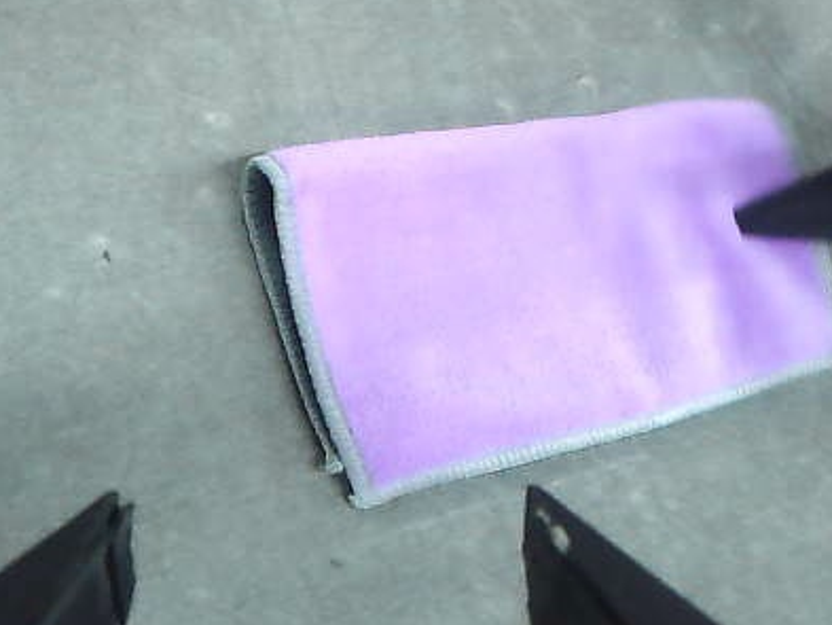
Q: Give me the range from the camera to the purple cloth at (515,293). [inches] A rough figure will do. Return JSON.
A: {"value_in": 14}
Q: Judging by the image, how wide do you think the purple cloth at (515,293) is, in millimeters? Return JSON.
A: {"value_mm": 127}
